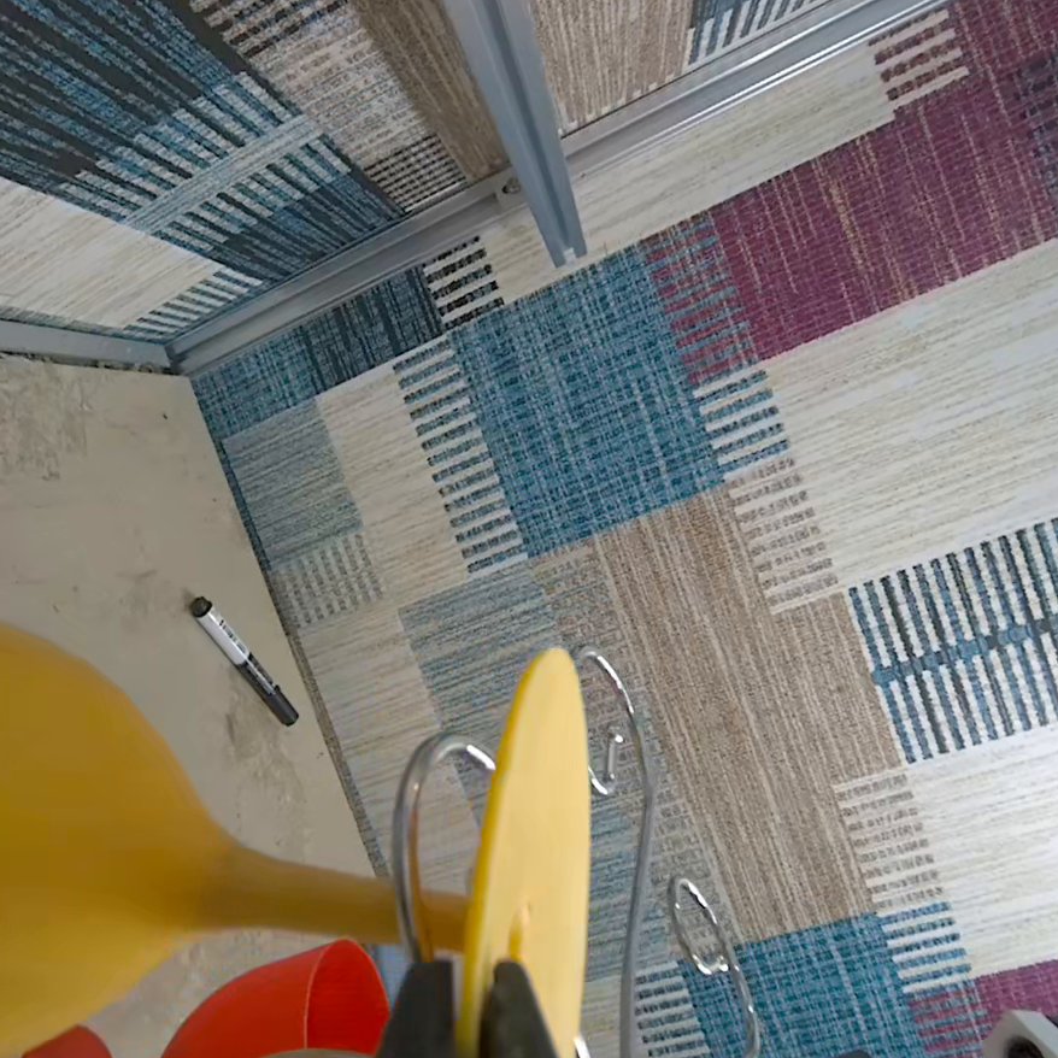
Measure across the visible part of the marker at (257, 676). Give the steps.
Physical size ≈ 13.9 cm
Endpoints: (194, 600), (295, 722)
Size in pixels = √((295 - 194)² + (722 - 600)²) = 158 px
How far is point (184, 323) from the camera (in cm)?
74.9
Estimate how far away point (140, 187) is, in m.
0.501
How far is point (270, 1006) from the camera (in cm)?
35.8
